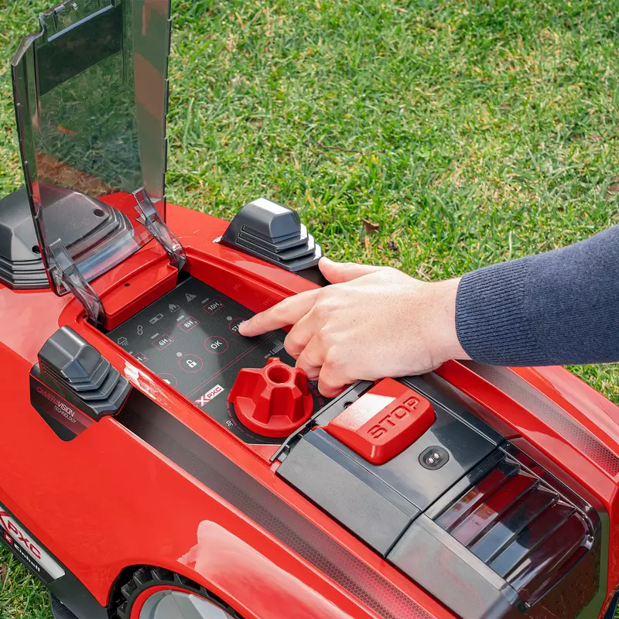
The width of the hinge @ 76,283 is 2cm.
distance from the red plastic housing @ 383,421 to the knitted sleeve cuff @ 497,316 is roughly 11cm
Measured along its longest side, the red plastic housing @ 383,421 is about 7cm.
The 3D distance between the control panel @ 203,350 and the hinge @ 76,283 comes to 12cm.
